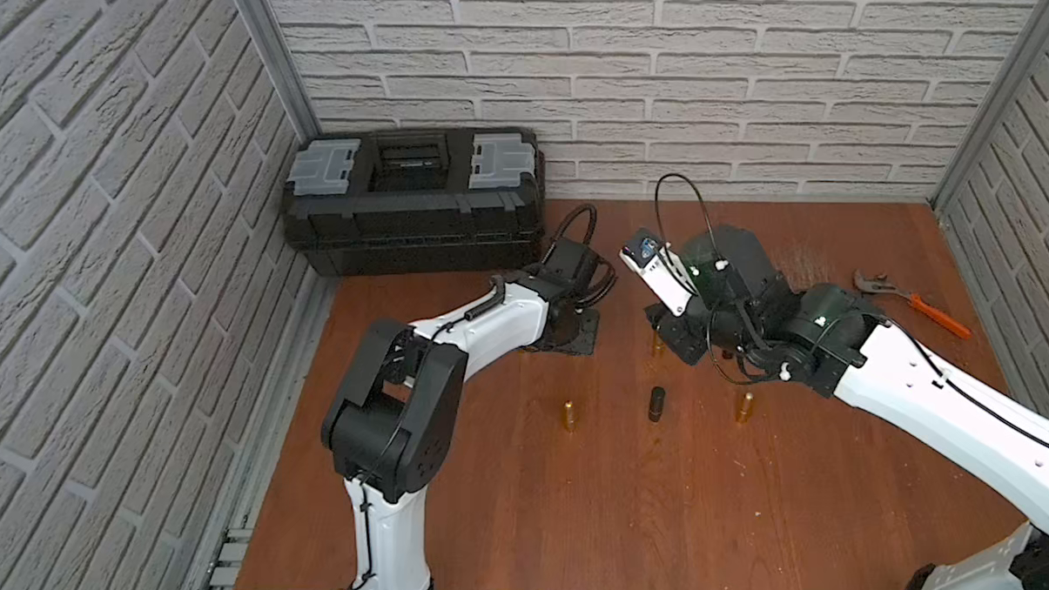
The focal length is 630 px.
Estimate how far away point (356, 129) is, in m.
1.176
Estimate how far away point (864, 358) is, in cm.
48.4
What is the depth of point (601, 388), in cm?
97.6
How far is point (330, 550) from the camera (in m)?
0.822
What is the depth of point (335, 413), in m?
0.531
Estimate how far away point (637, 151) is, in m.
1.193
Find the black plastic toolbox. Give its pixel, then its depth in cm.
(422, 198), 98.2 cm
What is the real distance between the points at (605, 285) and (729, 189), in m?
0.503
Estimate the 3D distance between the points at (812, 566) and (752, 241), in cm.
52.0
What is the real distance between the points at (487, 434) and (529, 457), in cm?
7.2
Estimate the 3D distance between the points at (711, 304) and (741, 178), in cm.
72.7
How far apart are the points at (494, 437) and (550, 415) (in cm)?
8.8
